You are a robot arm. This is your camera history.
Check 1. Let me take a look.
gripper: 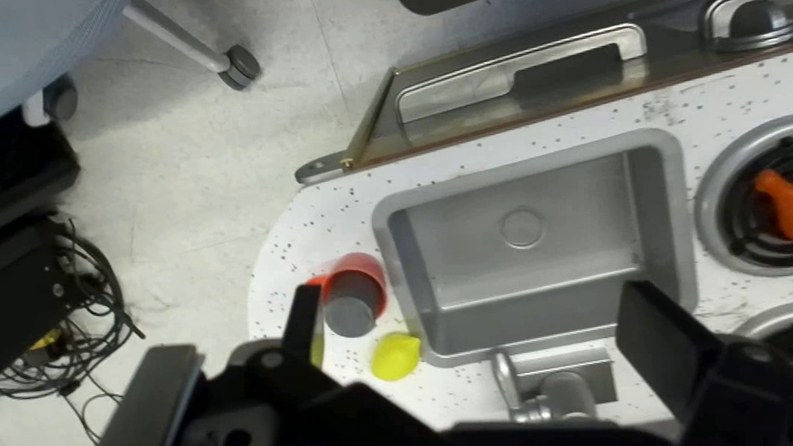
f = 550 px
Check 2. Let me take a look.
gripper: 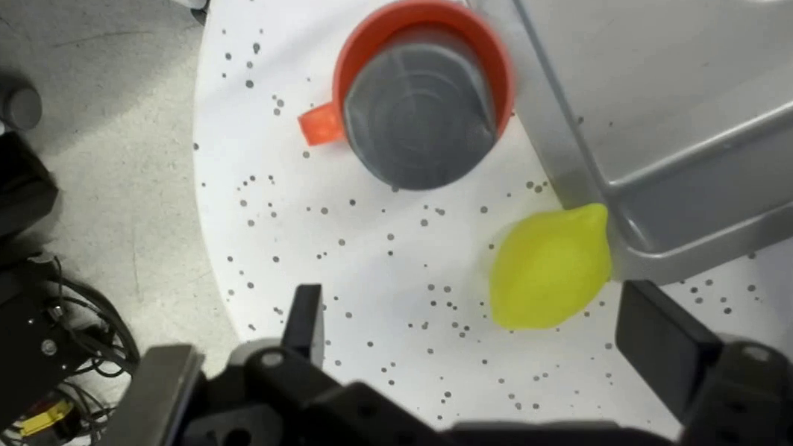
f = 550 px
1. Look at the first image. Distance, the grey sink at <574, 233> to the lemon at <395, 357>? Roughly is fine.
They're about 207 millimetres apart.
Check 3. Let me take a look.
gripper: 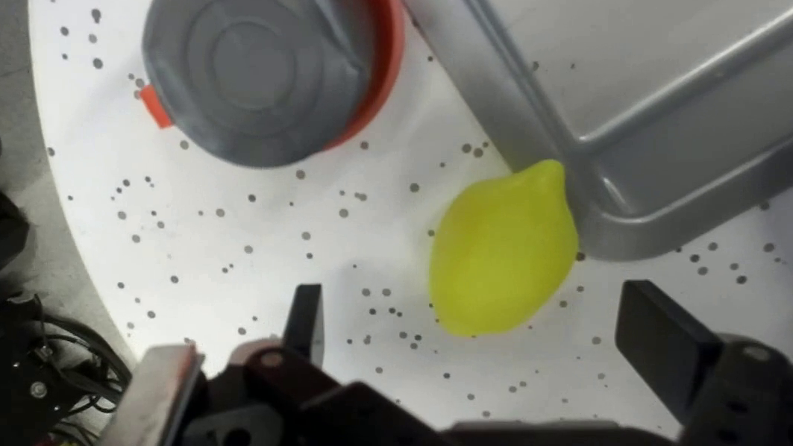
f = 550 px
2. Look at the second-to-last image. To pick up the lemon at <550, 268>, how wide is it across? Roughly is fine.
About 45 millimetres, judging by the image.
